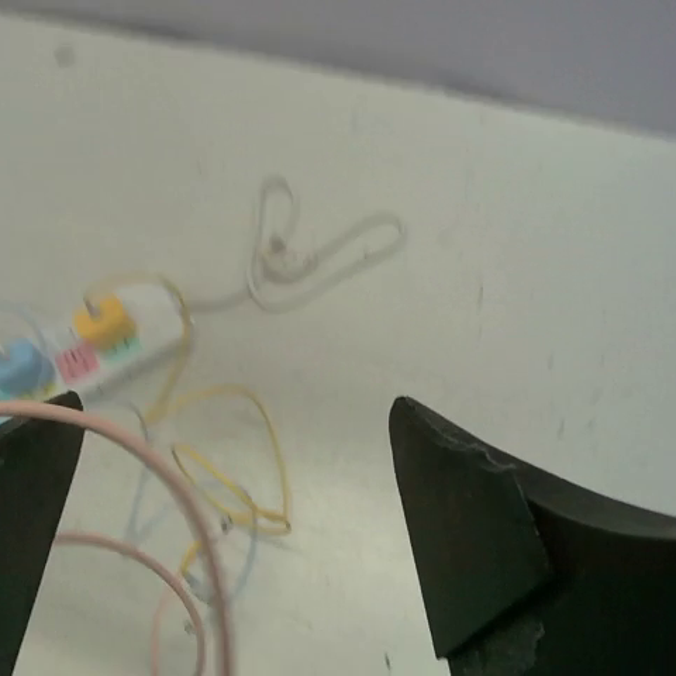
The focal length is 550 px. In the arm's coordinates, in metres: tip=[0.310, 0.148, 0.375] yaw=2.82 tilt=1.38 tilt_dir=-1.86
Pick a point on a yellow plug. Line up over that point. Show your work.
Yellow plug: at (106, 321)
Going straight down, the gripper lands at: (311, 563)
Gap right in the image ~ -0.173 m
Gap up in the image ~ 0.197 m
Image right, in the arm's axes = (cos(yaw), sin(yaw)) = (cos(2.82), sin(2.82)) = (-0.949, 0.316)
Image up, in the arm's axes = (-sin(yaw), cos(yaw)) = (-0.316, -0.949)
Move = gap right * image right + gap up * image up = -0.173 * (-0.949, 0.316) + 0.197 * (-0.316, -0.949) = (0.102, -0.242) m
Target = tip + move = (0.310, 0.148) + (0.102, -0.242) = (0.412, -0.094) m
Distance to move = sqrt(0.102**2 + (-0.242)**2) = 0.263 m
Lined up already (within 0.02 m)? 0.263 >= 0.02, so no
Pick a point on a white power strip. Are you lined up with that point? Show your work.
White power strip: at (120, 362)
Going straight down, the gripper lands at: (311, 563)
Gap right in the image ~ -0.168 m
Gap up in the image ~ 0.172 m
Image right, in the arm's axes = (cos(yaw), sin(yaw)) = (cos(2.82), sin(2.82)) = (-0.949, 0.316)
Image up, in the arm's axes = (-sin(yaw), cos(yaw)) = (-0.316, -0.949)
Move = gap right * image right + gap up * image up = -0.168 * (-0.949, 0.316) + 0.172 * (-0.316, -0.949) = (0.105, -0.216) m
Target = tip + move = (0.310, 0.148) + (0.105, -0.216) = (0.415, -0.068) m
Distance to move = sqrt(0.105**2 + (-0.216)**2) = 0.240 m
Lined up (within 0.02 m)? 0.240 >= 0.02, so no
